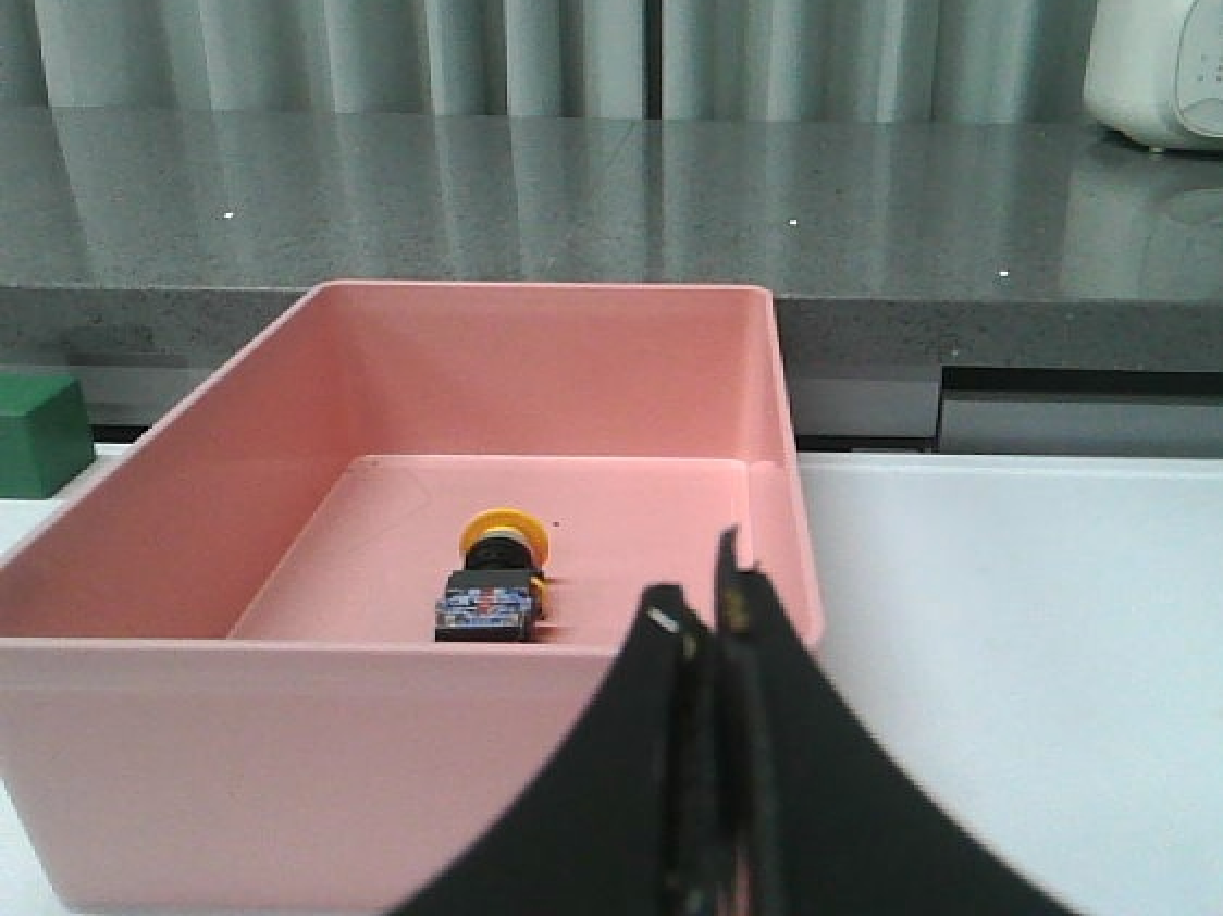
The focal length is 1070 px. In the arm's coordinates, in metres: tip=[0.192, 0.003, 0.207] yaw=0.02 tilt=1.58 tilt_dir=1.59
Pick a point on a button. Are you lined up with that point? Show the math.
Button: pixel (497, 577)
Spot straight below the gripper: below the picture
Gap right in the picture ~ -0.088 m
Gap up in the picture ~ 0.276 m
Picture right, in the arm's axes = (cos(yaw), sin(yaw)) = (cos(0.02), sin(0.02)) = (1.000, 0.020)
Picture up, in the arm's axes = (-sin(yaw), cos(yaw)) = (-0.020, 1.000)
Move = gap right * picture right + gap up * picture up = -0.088 * (1.000, 0.020) + 0.276 * (-0.020, 1.000) = (-0.094, 0.274) m
New position = tip + move = (0.192, 0.003) + (-0.094, 0.274) = (0.098, 0.277) m
Distance to move = sqrt((-0.094)**2 + 0.274**2) = 0.290 m
Lined up (within 0.02 m)? 0.290 >= 0.02, so no
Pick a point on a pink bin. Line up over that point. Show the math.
Pink bin: pixel (394, 723)
Spot straight below the gripper: below the picture
Gap right in the picture ~ -0.087 m
Gap up in the picture ~ 0.142 m
Picture right, in the arm's axes = (cos(yaw), sin(yaw)) = (cos(0.02), sin(0.02)) = (1.000, 0.020)
Picture up, in the arm's axes = (-sin(yaw), cos(yaw)) = (-0.020, 1.000)
Move = gap right * picture right + gap up * picture up = -0.087 * (1.000, 0.020) + 0.142 * (-0.020, 1.000) = (-0.090, 0.140) m
New position = tip + move = (0.192, 0.003) + (-0.090, 0.140) = (0.102, 0.143) m
Distance to move = sqrt((-0.090)**2 + 0.140**2) = 0.166 m
Lined up already (within 0.02 m)? 0.166 >= 0.02, so no
